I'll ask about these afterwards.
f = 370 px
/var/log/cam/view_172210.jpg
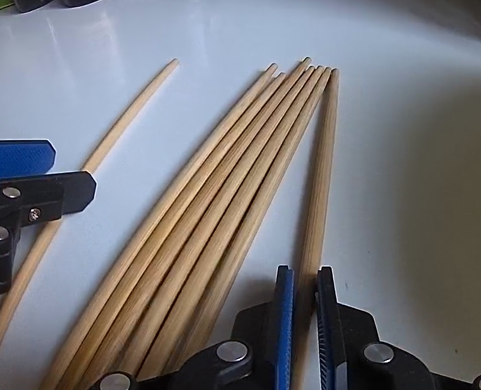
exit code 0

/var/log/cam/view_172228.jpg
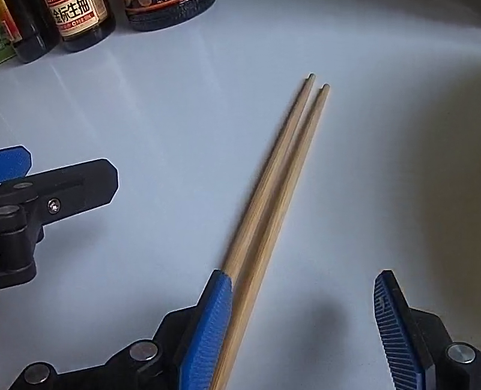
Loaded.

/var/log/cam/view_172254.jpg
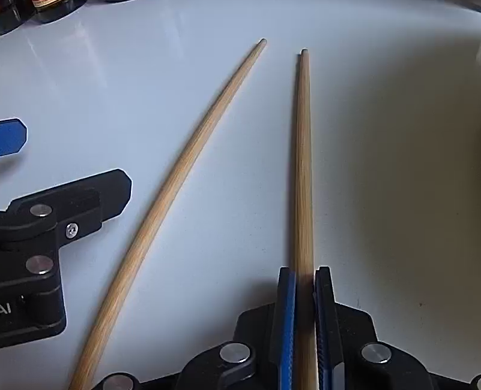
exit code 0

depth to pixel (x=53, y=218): 100 millimetres
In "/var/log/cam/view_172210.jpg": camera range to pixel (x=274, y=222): 148 millimetres
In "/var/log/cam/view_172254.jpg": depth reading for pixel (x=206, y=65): 225 millimetres
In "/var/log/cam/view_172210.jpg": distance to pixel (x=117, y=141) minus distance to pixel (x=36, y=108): -32 millimetres
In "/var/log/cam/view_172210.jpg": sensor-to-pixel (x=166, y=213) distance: 152 millimetres
